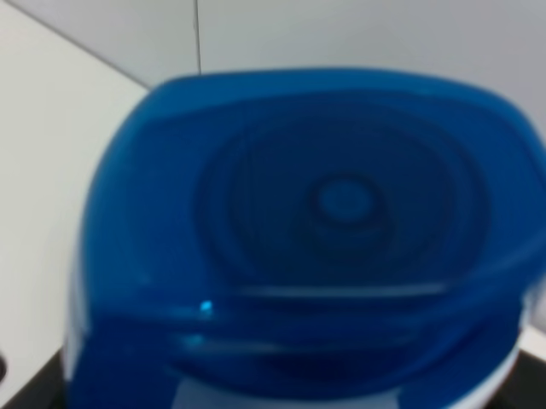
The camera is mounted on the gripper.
The distance from the camera to pixel 31,139 is 52.8 centimeters.
The camera is separated from pixel 40,194 by 49.4 centimeters.
Of pixel 47,64 and pixel 32,338, the more distant from the viewpoint is pixel 47,64.
From where the picture was taken, pixel 92,138 is about 53.3 centimeters away.
The image puts pixel 95,88 at a depth of 57.2 centimeters.
In camera coordinates, pixel 63,52 has a depth of 59.9 centimeters.
